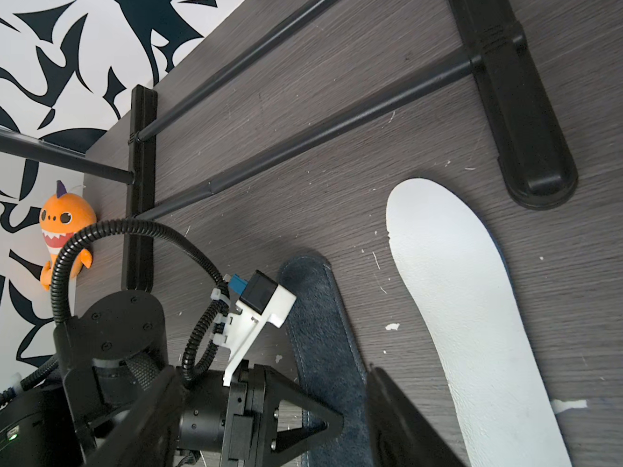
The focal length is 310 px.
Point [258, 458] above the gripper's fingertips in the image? No.
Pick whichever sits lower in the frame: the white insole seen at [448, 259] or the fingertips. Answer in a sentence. In the frame, the fingertips appear lower than the white insole seen at [448, 259].
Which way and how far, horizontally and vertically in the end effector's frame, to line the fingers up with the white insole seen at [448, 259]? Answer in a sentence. The alignment correction needed for the white insole seen at [448, 259] in gripper coordinates is 13.6 centimetres to the right and 6.4 centimetres down.
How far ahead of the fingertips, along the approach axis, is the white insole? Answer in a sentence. Depth-wise, along the approach, the white insole lies in front of the fingers by 14.6 centimetres.
